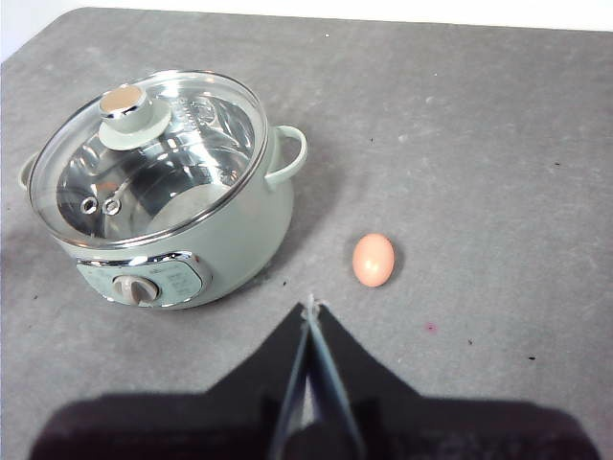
Prompt: In top-left-origin pixel coordinates, would checking whether the y of the lid is below the y of the egg at pixel <374, 253> numerically return true?
A. no
B. yes
Response: B. yes

Prompt: If the gripper swept sideways toward the lid, which of its sides, left or right, would the gripper reach first, as seen from the camera?
A. left
B. right
Response: B. right

Prompt: In the camera view, which side of the lid, right or left, faces away from the gripper?
A. right
B. left
Response: B. left

Prompt: Someone faces the lens and wants the egg at pixel <374, 253>. Starting from the knob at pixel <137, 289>, which way should they reach, their right or left?
A. left
B. right
Response: A. left

Prompt: If the egg at pixel <374, 253> were moved to the other side of the knob, which way would it travel in the picture, left or right?
A. left
B. right
Response: A. left

